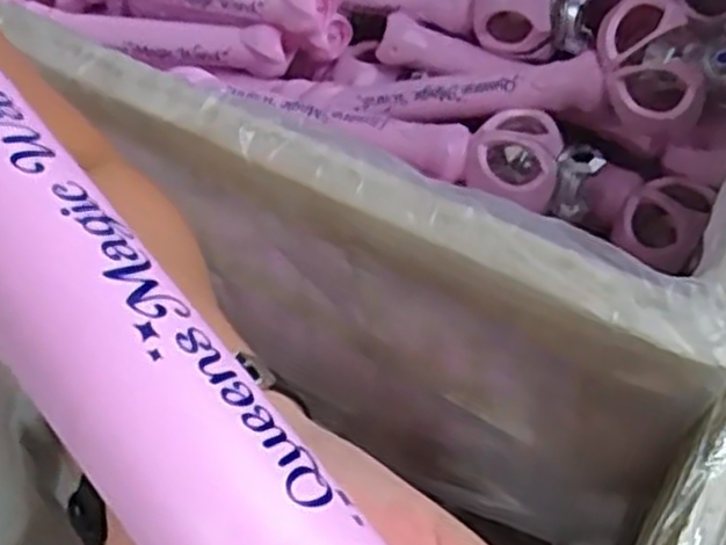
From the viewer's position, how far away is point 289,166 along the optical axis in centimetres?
36.0

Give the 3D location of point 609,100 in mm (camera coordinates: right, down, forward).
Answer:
(196, -137, 666)

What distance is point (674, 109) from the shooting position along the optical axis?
0.632 m

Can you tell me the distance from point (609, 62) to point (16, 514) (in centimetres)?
53.5

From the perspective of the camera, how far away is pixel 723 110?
0.644 metres

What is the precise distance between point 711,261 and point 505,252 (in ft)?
0.252

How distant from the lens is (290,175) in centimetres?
36.0

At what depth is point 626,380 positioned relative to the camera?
34.1 cm

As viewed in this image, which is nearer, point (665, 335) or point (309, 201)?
point (665, 335)

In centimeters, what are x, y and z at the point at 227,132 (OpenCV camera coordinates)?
(-5.7, -6.1, 37.6)

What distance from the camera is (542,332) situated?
34.0 centimetres

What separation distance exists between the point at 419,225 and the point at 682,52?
406 millimetres

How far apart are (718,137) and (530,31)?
6.82 inches

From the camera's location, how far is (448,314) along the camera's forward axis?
1.341ft

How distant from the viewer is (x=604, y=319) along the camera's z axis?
30.3 cm

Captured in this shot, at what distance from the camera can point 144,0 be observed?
0.805 m

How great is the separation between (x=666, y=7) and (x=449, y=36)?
184mm

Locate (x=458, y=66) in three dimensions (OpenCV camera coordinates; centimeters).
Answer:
(8.3, -17.7, 72.9)

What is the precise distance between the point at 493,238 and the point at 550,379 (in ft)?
0.346
